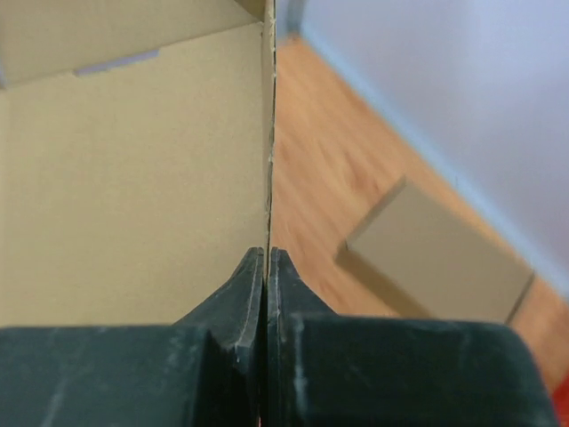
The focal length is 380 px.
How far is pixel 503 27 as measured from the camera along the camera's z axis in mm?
586

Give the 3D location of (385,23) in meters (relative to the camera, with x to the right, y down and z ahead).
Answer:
(0.199, -0.375, 0.758)

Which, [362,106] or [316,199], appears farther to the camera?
[362,106]

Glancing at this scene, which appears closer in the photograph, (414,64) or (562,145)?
(562,145)

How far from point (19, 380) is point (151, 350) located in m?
0.011

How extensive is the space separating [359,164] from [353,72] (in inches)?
10.11

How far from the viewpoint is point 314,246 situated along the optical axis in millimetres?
672

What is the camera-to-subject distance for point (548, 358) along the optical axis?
2.051ft

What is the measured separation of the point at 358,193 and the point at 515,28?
0.349 meters

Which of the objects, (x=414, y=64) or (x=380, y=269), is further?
(x=414, y=64)

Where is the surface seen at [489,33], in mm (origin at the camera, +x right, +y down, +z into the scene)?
(320, -282, 607)

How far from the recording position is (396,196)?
66.7cm

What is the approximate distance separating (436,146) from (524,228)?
8.88 inches

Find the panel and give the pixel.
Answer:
(87, 178)

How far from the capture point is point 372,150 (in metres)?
0.793

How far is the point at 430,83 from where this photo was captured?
73.8 centimetres

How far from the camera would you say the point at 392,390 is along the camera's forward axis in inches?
1.22

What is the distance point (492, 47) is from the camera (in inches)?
24.20
